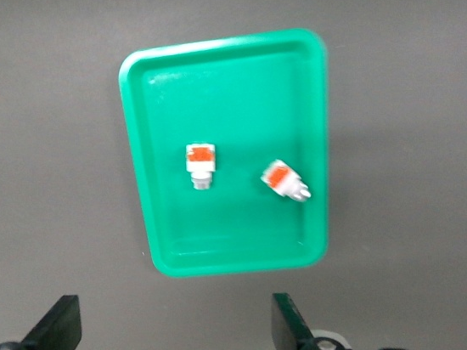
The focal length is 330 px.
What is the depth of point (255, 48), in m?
0.42
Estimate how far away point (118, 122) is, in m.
0.47
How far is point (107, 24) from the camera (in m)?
0.43
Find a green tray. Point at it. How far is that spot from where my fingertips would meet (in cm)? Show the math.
Where the fingertips would meet: pixel (177, 315), depth ≈ 16.4 cm
Green tray: pixel (247, 94), depth ≈ 45.0 cm
Ahead = object depth - fingertip depth = 45.0 - 16.4 = 28.6 cm
Right of the fingertips ≈ 7.8 cm
Down from the fingertips ≈ -19.5 cm
Straight-line distance = sqrt(ahead^2 + right^2 + down^2) = sqrt(28.6^2 + 7.8^2 + (-19.5)^2) = 35.5 cm
